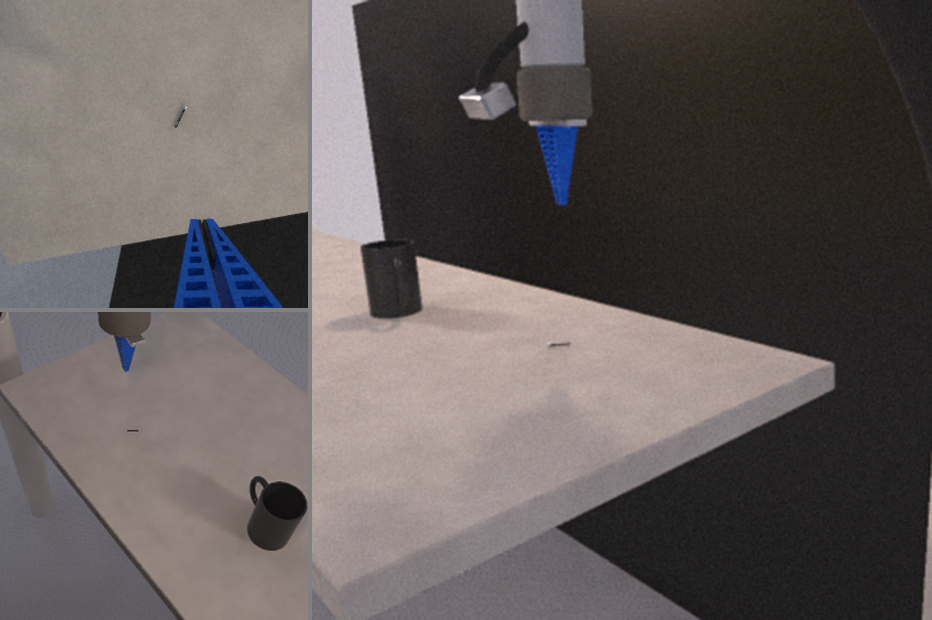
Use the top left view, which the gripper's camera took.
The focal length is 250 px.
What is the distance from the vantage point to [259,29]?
0.746 ft

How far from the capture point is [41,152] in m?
0.276

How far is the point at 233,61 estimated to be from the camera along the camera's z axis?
23.8 cm

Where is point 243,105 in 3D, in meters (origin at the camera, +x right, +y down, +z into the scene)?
(0.092, -0.049, 0.252)

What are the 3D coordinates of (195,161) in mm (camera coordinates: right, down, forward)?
(47, 8, 276)

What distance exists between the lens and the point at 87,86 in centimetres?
25.0

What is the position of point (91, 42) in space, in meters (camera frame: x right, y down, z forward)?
(-0.056, -0.101, 0.236)

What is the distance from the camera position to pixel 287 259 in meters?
0.656

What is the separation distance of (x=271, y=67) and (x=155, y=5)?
0.121 metres

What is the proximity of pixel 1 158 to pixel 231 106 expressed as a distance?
0.820 feet

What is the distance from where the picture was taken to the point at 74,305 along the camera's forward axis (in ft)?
4.930

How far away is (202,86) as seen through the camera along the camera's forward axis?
0.247 metres

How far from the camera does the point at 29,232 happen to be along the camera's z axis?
31.6 cm

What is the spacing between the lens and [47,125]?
0.871 ft
